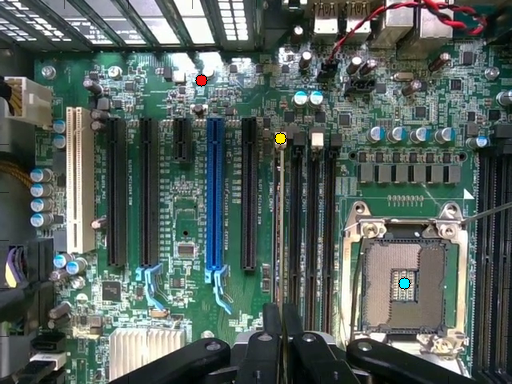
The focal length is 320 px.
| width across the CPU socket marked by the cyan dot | 5.1 cm |
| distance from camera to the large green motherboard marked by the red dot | 19.4 cm |
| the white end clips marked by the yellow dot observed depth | 17.5 cm |
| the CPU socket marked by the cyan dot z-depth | 19.3 cm |
